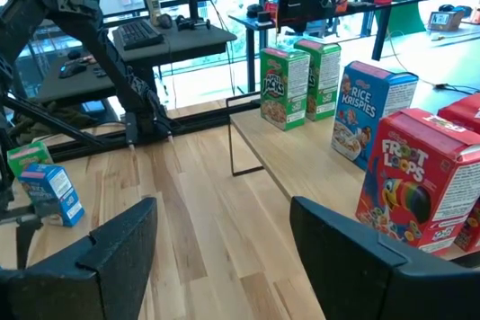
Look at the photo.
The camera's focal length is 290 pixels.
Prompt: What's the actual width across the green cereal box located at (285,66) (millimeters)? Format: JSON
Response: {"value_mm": 76}

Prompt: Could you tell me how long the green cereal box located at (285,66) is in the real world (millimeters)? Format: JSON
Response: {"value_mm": 123}

